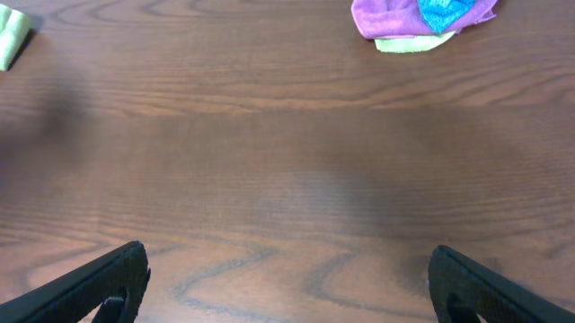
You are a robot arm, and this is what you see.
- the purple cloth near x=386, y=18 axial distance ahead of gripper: 36.1 centimeters
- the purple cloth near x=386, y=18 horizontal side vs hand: right
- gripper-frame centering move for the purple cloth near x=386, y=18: 13.4 centimeters to the right, 8.3 centimeters up
